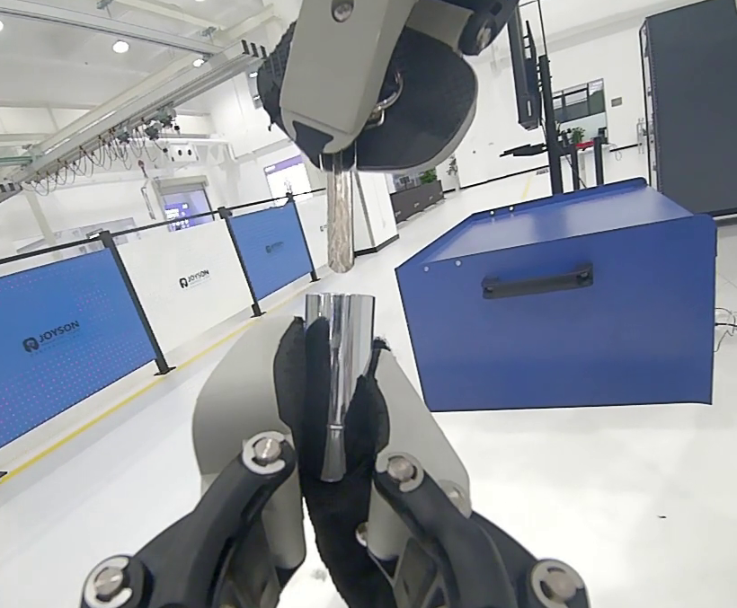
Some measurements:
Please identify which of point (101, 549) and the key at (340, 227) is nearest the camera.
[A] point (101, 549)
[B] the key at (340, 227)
B
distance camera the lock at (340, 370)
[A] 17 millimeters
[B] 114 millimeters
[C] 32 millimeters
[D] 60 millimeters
B
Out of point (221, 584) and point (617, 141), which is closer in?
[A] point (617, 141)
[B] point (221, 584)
B
